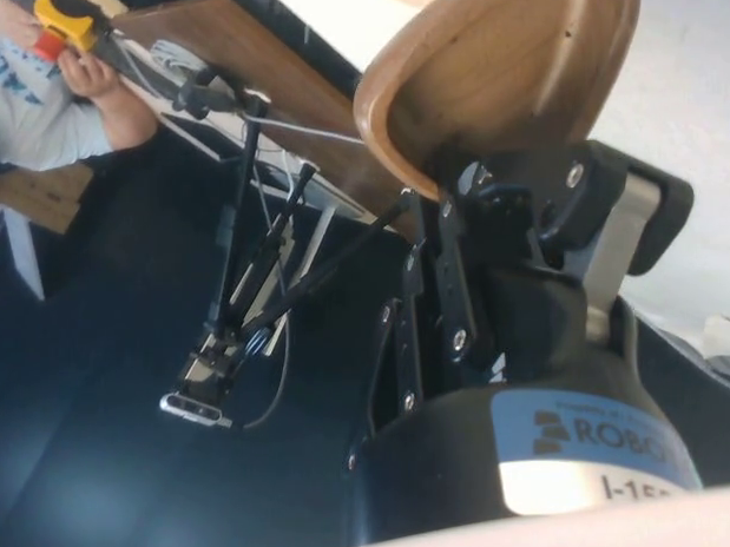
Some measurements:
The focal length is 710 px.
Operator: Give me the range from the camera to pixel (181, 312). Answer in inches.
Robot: around 95.7 inches
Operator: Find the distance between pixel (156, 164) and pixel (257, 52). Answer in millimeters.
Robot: around 2390 millimeters
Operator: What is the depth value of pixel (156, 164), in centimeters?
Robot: around 306.9 centimeters
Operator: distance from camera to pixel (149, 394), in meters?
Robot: around 2.318 meters
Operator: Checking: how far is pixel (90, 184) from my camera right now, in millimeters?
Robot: around 3395 millimeters
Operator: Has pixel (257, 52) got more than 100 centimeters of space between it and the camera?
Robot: nope
